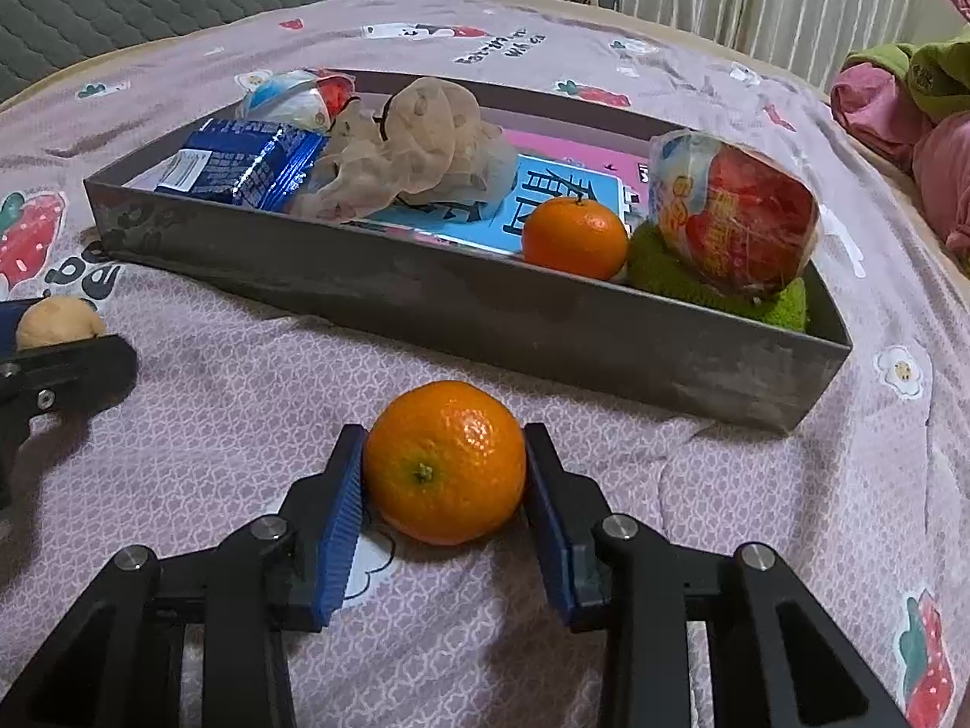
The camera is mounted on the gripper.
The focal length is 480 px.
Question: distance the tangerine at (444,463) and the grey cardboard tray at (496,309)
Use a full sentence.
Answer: A string stretched from the tangerine at (444,463) to the grey cardboard tray at (496,309) would measure 2.0 inches.

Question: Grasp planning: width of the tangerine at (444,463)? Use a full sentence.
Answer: In reality, the tangerine at (444,463) is 1.4 inches wide.

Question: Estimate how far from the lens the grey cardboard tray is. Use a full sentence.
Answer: In camera coordinates, the grey cardboard tray has a depth of 5.3 inches.

